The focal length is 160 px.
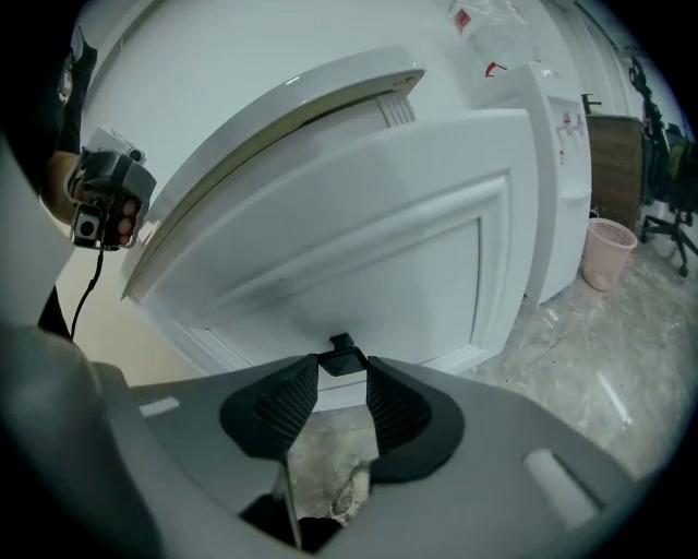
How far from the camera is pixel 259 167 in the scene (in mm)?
197

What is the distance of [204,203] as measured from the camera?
8.54 inches

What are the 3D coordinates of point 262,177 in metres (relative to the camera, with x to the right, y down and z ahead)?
(-0.118, -0.144, 0.205)

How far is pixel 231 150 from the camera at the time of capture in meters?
0.167

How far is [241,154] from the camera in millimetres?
182

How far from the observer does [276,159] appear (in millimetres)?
193

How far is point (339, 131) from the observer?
0.174m

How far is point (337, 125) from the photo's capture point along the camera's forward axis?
0.169m

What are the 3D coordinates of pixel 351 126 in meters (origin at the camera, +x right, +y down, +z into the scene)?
(0.011, -0.194, 0.170)

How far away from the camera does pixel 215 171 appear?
0.189 meters

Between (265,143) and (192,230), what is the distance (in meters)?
0.211
